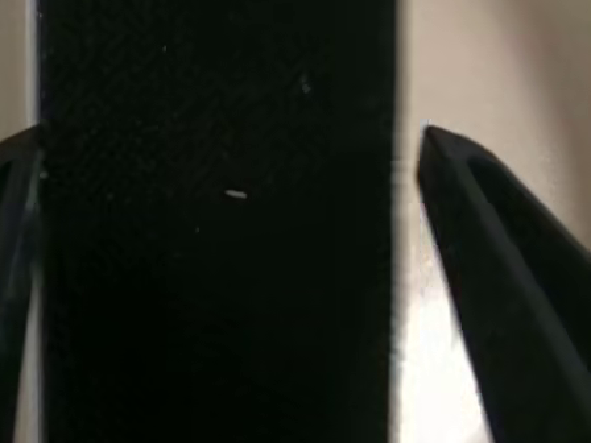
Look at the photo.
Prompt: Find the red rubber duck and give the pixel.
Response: No red rubber duck visible

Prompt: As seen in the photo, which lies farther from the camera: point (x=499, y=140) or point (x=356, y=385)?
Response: point (x=499, y=140)

